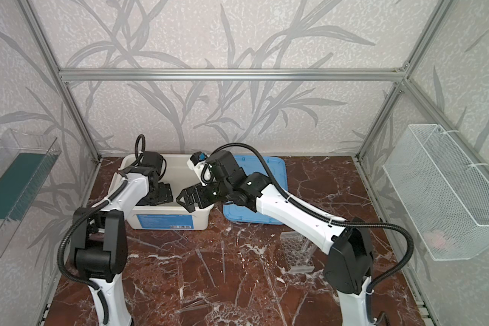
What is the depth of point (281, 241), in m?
0.974
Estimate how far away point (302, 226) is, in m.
0.555
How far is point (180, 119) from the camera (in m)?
1.142
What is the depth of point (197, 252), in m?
0.940
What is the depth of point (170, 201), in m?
0.918
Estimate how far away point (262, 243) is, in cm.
97.0
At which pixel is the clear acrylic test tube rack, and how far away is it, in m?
(292, 243), 0.940 m
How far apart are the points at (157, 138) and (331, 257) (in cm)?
91.3
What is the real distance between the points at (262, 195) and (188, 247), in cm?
45.8
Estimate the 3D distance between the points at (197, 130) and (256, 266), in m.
0.601
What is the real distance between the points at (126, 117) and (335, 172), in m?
0.902
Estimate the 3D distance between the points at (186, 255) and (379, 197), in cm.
83.1
